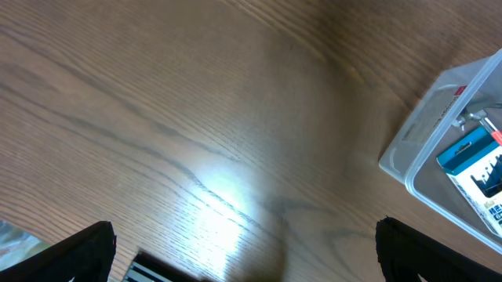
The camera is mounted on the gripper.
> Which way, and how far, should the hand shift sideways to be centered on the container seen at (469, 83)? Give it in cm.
right by 23
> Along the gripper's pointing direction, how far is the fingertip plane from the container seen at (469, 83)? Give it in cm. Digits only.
19
